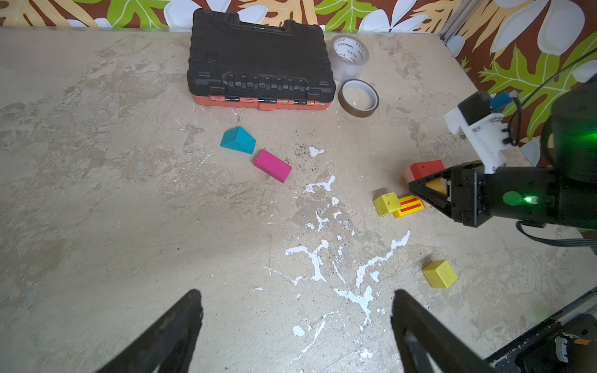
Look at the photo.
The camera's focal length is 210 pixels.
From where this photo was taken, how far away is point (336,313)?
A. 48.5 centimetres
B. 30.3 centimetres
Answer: B
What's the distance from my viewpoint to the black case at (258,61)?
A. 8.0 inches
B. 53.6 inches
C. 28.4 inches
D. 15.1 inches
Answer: D
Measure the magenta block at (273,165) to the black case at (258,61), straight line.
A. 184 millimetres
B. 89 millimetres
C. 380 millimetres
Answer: A
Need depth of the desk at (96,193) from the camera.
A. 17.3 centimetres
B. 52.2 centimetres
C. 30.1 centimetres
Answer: C
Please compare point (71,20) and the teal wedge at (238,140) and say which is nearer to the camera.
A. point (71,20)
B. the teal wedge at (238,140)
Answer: B
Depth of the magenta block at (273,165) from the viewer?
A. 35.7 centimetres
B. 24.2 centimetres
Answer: A
